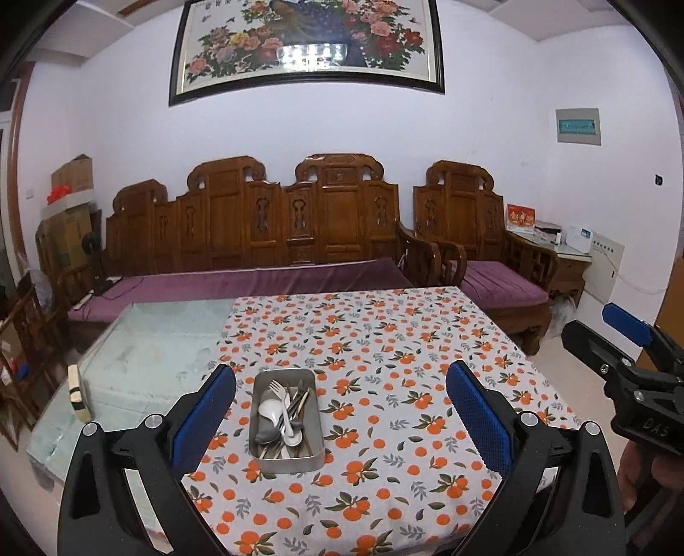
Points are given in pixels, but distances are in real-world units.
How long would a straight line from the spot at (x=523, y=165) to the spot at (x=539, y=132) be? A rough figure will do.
0.4 m.

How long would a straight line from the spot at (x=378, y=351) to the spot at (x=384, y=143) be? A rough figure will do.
1.3 m.

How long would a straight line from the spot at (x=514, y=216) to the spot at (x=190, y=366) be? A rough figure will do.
2.0 m.

